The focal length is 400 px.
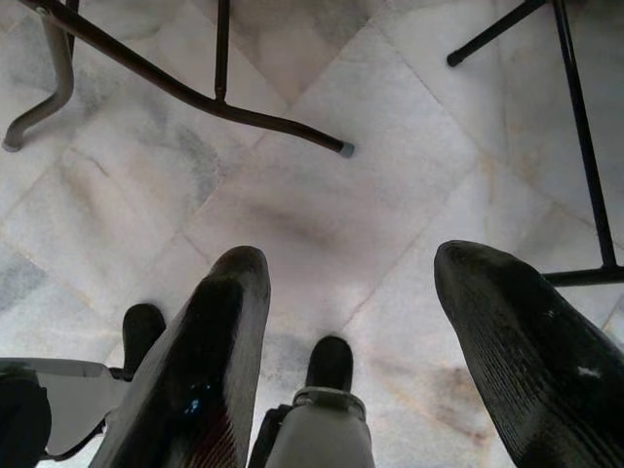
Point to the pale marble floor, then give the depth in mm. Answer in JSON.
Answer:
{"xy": [390, 146], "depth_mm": 695}

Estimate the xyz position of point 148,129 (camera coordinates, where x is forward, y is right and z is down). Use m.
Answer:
(0.723, -0.300, -0.194)

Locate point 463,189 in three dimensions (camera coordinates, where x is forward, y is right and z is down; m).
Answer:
(0.675, 0.262, -0.076)

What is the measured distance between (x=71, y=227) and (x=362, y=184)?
52.0cm

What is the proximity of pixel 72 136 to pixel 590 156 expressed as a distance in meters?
0.845

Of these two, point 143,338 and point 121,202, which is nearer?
point 143,338

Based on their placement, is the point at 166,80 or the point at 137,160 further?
the point at 137,160

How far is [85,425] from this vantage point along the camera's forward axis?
1.262 ft

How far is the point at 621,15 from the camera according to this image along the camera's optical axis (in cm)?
75.9

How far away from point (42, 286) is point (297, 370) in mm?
465

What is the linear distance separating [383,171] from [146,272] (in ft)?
1.460

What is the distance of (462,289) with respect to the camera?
0.086m

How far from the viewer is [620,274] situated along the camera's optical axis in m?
0.484

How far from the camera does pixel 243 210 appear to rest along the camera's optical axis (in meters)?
0.685

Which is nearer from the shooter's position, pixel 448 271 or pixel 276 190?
pixel 448 271

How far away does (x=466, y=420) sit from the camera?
0.612m

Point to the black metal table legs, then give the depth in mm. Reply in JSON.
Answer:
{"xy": [194, 95], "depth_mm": 538}

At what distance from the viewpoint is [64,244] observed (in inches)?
27.19

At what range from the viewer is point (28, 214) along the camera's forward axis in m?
0.705
